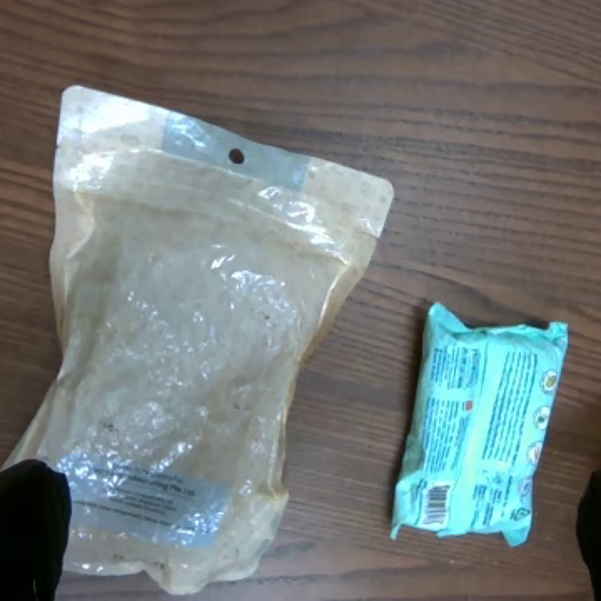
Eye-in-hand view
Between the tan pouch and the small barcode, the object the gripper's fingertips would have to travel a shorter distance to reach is the tan pouch.
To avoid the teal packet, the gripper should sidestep left.
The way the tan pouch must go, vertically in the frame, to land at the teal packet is down.
